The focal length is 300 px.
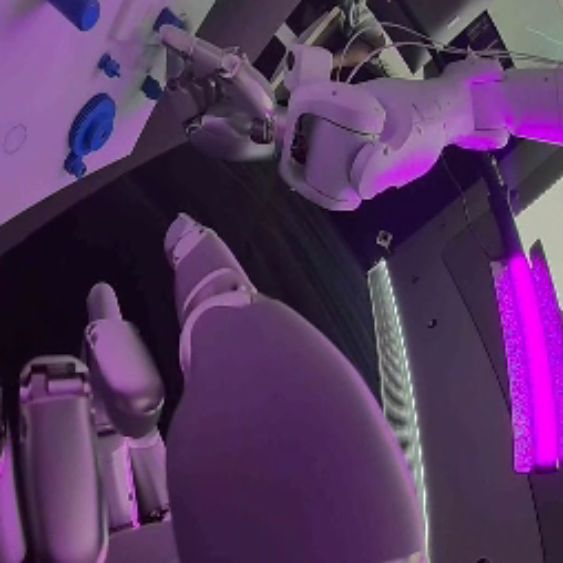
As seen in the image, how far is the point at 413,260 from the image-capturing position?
2742 mm

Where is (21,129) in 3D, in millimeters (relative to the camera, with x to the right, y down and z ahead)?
(-188, -107, 163)

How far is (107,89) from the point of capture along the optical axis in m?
0.251

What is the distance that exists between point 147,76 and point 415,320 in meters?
2.240

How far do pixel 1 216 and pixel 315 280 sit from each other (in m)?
1.752

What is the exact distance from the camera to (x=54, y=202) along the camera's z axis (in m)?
0.289

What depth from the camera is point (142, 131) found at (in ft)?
1.352

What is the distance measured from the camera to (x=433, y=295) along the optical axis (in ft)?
7.315

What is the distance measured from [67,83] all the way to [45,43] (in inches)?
2.45

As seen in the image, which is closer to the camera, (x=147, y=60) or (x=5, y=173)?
(x=5, y=173)

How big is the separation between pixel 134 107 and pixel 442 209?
3263 millimetres

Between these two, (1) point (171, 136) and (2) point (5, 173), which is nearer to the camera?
(2) point (5, 173)

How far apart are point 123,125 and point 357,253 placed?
2904 mm

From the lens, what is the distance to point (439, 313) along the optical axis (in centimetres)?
205.5

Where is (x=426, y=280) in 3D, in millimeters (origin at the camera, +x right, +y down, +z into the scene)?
(1200, -40, 2407)

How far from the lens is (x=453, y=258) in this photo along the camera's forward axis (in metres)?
2.341

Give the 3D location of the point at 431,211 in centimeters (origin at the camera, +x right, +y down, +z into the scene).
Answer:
(155.2, -59.8, 299.5)

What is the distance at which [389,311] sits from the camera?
2.460 metres

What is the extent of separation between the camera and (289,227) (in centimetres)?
192.8

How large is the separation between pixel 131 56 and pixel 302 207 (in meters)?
2.110

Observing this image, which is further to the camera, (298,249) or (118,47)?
(298,249)

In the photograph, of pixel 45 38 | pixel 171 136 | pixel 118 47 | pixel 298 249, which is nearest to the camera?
pixel 45 38

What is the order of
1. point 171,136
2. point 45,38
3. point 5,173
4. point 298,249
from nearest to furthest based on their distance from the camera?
1. point 45,38
2. point 5,173
3. point 171,136
4. point 298,249
